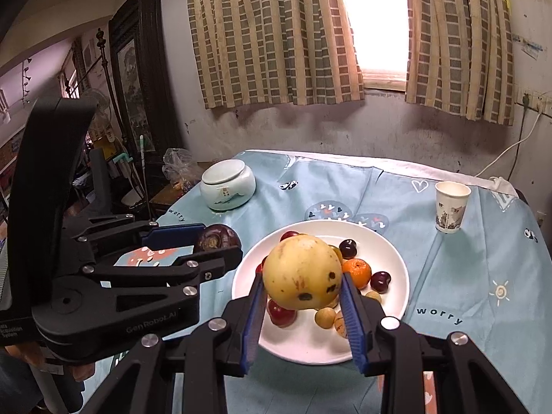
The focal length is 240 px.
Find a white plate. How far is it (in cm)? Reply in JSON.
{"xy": [302, 342], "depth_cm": 27.9}
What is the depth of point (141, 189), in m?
1.551
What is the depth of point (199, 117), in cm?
135.0
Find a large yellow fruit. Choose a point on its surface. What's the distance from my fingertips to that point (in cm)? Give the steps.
Where the fingertips would meet: at (306, 284), depth ≈ 12.9 cm
Large yellow fruit: at (302, 271), depth ≈ 10.1 cm
Ahead = object depth − fingertip depth = 10.1 − 12.9 = -2.8 cm
Right of the fingertips ≈ -0.2 cm
Down from the fingertips ≈ -1.4 cm
Distance = √(ahead² + right² + down²) = √((-2.8)² + (-0.2)² + (-1.4)²) = 3.1 cm
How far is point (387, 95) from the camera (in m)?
0.881
